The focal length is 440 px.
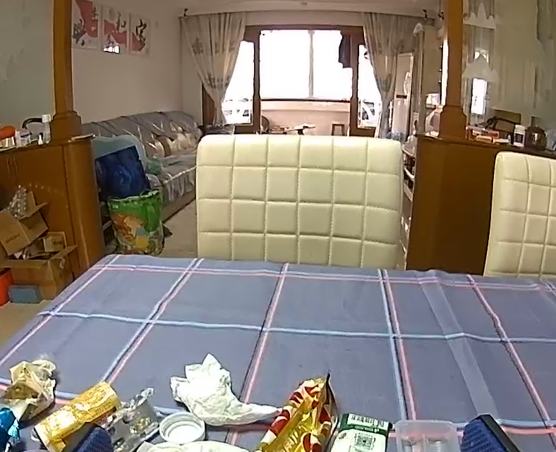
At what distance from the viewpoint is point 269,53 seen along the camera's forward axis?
17.906 feet

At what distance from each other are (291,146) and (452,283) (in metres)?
0.38

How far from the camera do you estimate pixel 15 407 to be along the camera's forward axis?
33.3cm

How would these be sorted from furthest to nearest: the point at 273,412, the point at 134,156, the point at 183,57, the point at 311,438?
the point at 183,57
the point at 134,156
the point at 273,412
the point at 311,438

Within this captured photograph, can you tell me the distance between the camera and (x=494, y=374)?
0.42 meters

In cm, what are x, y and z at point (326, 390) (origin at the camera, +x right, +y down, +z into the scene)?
(4.4, 14.7, 36.8)

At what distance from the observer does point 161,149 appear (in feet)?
14.97

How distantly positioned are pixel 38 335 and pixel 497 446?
1.817ft

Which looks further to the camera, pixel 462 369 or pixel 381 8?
pixel 381 8

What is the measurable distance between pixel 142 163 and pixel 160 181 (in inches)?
10.49

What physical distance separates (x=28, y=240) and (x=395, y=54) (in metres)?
4.91

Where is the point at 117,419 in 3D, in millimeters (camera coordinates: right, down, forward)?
(-137, 158, 321)

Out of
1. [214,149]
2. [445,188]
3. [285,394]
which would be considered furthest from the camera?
[445,188]

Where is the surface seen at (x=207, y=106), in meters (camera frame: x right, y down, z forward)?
(-0.958, -1.650, 5.751)

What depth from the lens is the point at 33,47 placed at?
2288mm

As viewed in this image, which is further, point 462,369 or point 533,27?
point 533,27

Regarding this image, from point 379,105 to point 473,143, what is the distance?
379.0cm

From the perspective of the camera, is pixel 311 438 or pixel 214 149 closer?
pixel 311 438

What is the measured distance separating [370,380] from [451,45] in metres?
1.93

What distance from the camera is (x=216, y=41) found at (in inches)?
216.88

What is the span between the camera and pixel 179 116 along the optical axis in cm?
552.2

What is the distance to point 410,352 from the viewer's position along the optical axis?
465 mm

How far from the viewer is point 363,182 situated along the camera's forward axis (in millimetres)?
795
